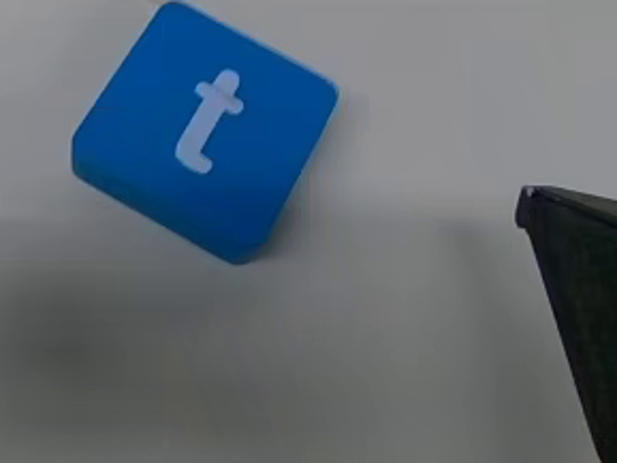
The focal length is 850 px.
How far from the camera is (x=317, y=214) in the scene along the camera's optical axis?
130mm

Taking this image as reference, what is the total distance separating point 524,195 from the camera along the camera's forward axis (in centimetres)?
11.0

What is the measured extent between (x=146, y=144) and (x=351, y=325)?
0.039 m

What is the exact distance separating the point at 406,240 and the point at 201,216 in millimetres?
34

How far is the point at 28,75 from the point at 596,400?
0.287 feet

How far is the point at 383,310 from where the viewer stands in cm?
12.6

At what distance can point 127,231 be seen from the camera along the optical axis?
121mm

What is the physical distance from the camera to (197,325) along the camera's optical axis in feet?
0.393

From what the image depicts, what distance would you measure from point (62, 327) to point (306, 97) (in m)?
0.047

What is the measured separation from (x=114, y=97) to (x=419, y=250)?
0.165 ft

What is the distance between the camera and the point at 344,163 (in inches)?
5.25

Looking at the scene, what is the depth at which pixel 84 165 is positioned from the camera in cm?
11.0

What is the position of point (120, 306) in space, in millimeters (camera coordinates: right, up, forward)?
(-26, -10, 118)

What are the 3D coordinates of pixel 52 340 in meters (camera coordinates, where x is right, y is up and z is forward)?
(-0.034, -0.015, 0.112)

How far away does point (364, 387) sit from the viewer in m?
0.121

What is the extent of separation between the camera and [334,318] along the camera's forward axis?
0.125 metres

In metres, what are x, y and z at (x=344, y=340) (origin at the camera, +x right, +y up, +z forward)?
(0.005, -0.015, 0.124)
